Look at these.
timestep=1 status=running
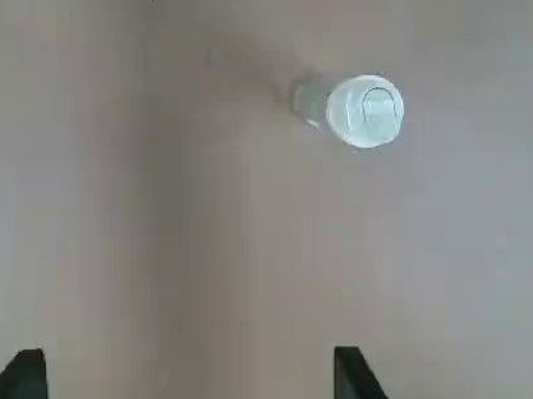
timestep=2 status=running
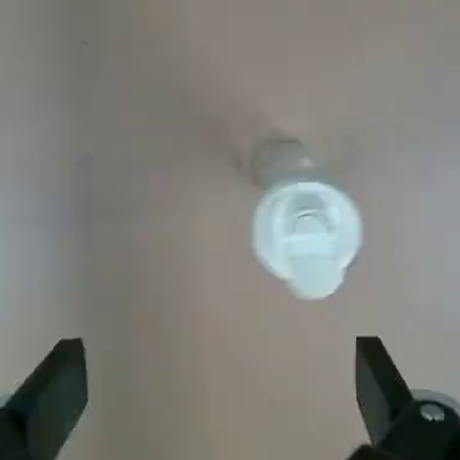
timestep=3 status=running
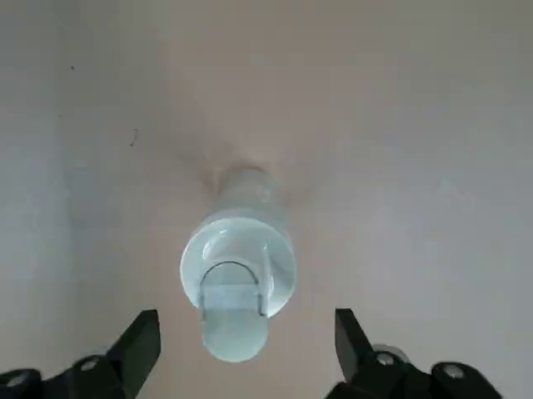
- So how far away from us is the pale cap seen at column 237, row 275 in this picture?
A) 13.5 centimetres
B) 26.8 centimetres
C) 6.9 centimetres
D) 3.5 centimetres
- A)
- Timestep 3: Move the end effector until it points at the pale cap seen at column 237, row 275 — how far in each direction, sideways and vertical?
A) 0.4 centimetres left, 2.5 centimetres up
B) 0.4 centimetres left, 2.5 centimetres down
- A)
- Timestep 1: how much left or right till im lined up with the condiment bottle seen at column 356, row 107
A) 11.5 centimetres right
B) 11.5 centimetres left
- A)
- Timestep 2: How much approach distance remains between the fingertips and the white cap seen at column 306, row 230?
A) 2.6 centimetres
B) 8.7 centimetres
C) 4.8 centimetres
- B)
